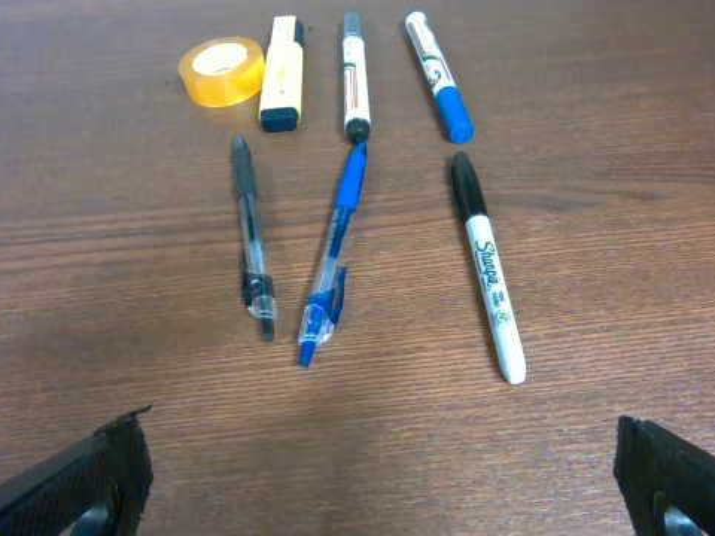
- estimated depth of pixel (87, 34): 40 centimetres.
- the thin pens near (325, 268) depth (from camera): 24 centimetres.
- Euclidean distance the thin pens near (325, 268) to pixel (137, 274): 10 centimetres.
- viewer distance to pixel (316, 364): 22 centimetres.
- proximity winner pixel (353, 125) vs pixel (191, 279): Pixel (191, 279).
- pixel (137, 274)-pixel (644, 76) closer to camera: Pixel (137, 274).
